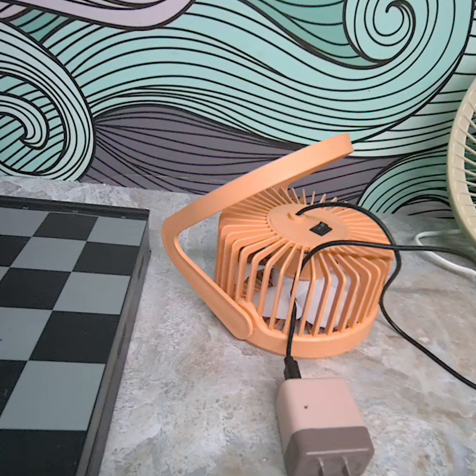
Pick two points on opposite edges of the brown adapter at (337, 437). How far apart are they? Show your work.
True size ≈ 4.4 cm
Endpoints: (281, 445), (368, 433)
Size in the image = √((368 − 281)² + (445 − 433)²) = 88 px
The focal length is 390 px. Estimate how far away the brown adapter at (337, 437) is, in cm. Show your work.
Distance = focal length × true size ÷ size in the image = 390 × 4.4 ÷ 88 = 19.5 cm
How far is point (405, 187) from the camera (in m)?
0.491
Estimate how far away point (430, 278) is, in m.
0.352
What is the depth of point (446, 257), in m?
0.384
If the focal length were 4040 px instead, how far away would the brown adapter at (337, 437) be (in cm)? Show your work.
Distance = focal length × true size ÷ size in the image = 4040 × 4.4 ÷ 88 = 202.0 cm
